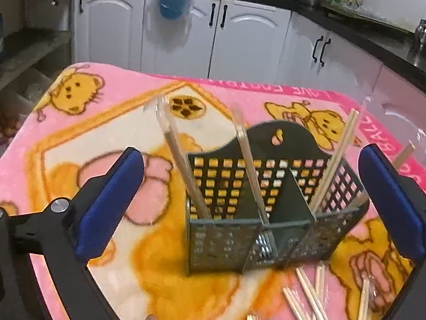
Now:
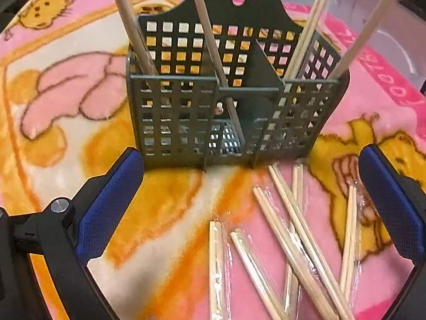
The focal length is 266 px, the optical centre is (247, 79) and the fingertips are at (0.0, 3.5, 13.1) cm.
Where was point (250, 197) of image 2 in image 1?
[280, 295]
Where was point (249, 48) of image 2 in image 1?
[283, 176]
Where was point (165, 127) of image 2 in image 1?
[213, 242]
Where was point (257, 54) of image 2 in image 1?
[290, 181]
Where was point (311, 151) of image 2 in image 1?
[333, 254]
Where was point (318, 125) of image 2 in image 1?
[340, 237]
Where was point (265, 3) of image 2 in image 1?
[300, 140]
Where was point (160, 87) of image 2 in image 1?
[213, 225]
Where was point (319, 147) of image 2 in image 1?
[339, 249]
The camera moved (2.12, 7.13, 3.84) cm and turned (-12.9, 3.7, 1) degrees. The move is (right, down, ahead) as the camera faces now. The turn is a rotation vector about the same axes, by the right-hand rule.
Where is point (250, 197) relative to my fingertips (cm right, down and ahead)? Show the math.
Same point in image 1: (280, 295)
Lens distortion: too large to triangulate
Estimated depth ≈ 22.7 cm
Right of the camera ≈ 0.3 cm
Down from the camera ≈ 10.9 cm
Offset = (right, down, depth) - fingertips = (0.3, 10.9, 22.7) - (0.0, 3.5, 13.1) = (0.3, 7.4, 9.6) cm
Would closing now pinch that exact spot? no
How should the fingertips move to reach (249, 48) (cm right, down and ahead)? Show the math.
Same point in image 1: (283, 176)
Lens distortion: too large to triangulate
Estimated depth ≈ 25.7 cm
Right of the camera = (x - centre x) × depth / focal length = (249 - 247) × 25.7 / 266 = 0.2 cm
Down from the camera = (y - centre y) × depth / focal length = (48 - 79) × 25.7 / 266 = -3.0 cm
Offset = (right, down, depth) - fingertips = (0.2, -3.0, 25.7) - (0.0, 3.5, 13.1) = (0.2, -6.5, 12.6) cm
Would closing now pinch that exact spot? no
